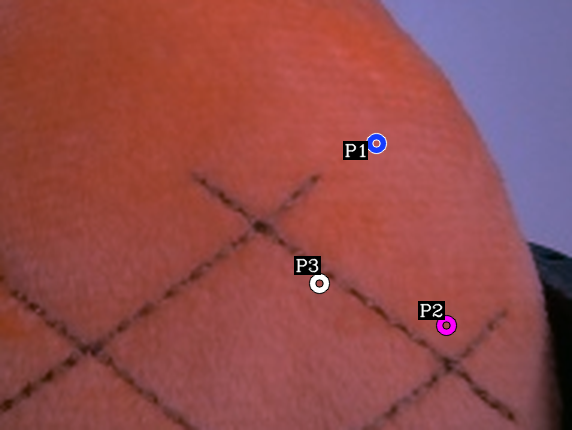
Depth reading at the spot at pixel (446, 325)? approx. 6.9 cm
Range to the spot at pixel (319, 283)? approx. 6.5 cm
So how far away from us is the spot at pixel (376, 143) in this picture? approx. 6.9 cm
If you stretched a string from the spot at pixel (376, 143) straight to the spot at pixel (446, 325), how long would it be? approx. 1.9 cm
